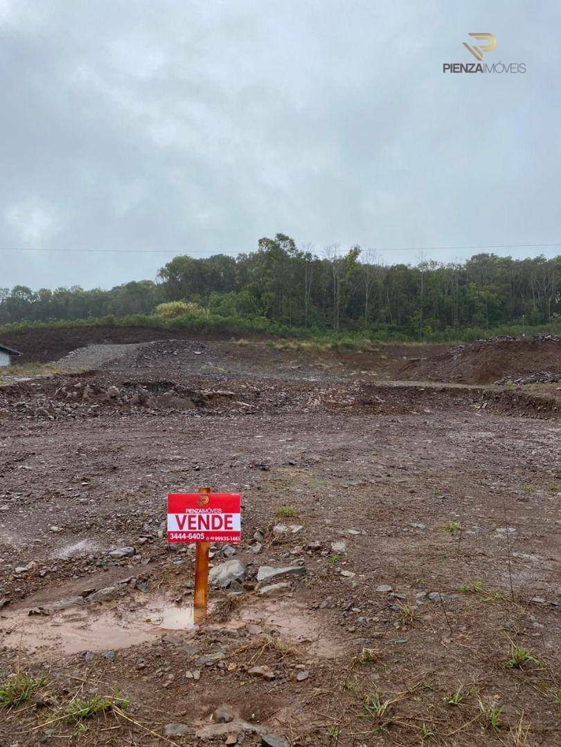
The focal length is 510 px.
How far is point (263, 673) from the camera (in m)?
2.438
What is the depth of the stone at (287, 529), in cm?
421.9
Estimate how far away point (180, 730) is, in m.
2.096
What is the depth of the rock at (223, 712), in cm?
218.6
